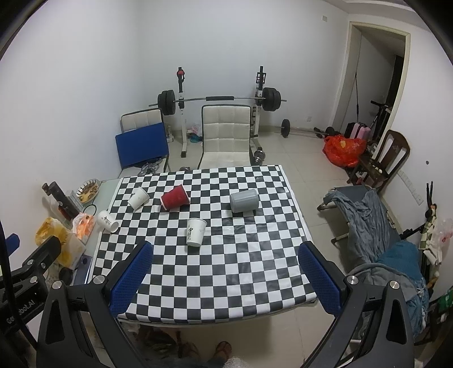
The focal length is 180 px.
At its longest, the white paper cup at (195,225) measures roughly 10 centimetres.
The white paper cup at (195,225) is approximately 6 centimetres in width.
The red cup at (177,197) measures 8 centimetres across.
In camera coordinates, the white paper cup at (195,225) has a depth of 61 centimetres.
